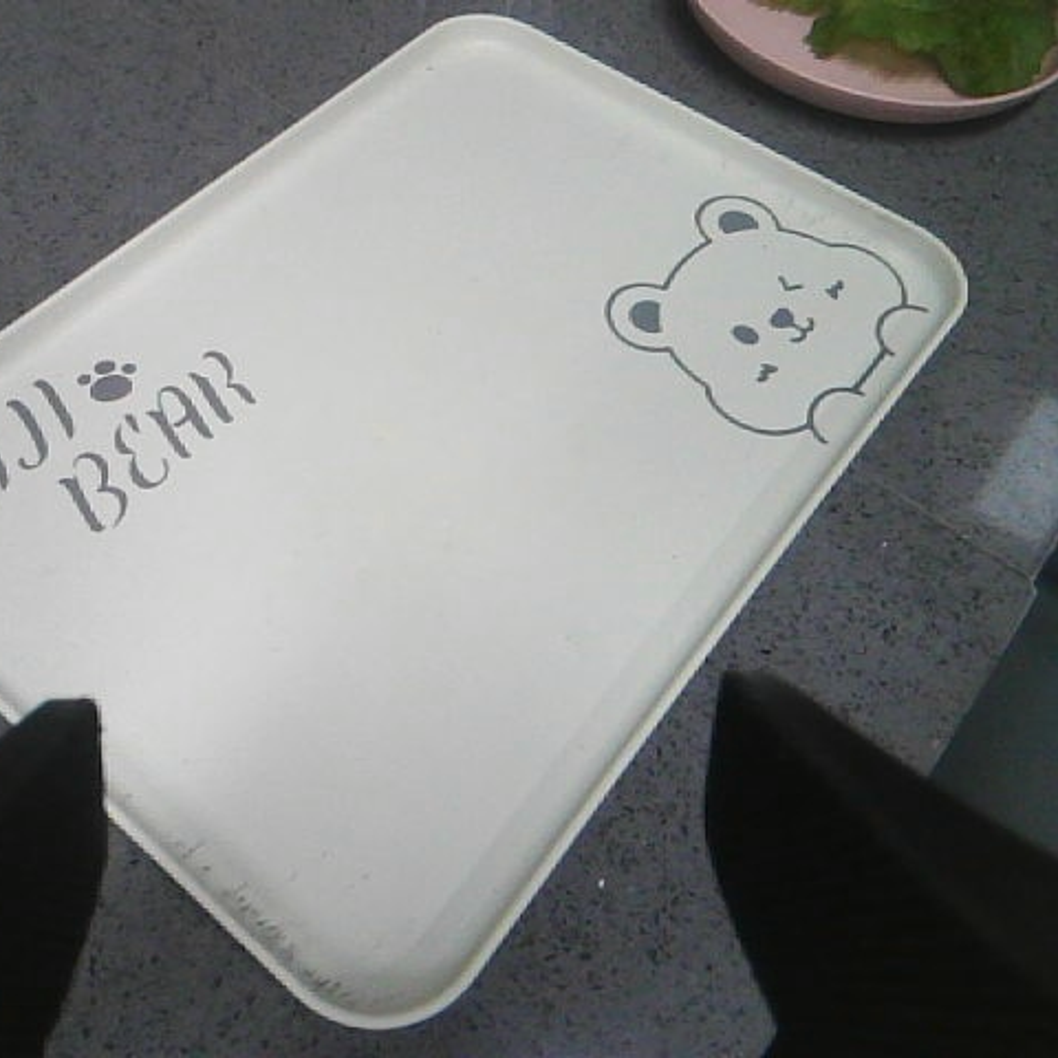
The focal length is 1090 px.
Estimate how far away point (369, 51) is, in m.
0.522
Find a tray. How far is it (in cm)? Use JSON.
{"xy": [389, 479], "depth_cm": 38.7}
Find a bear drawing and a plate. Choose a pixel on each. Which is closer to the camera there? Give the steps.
Bear drawing: at (770, 314), depth ~ 43.5 cm
Plate: at (882, 87), depth ~ 51.4 cm
Comparison: 43.5 < 51.4
Closer: bear drawing
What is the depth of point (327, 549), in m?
0.370
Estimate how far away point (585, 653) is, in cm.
35.2
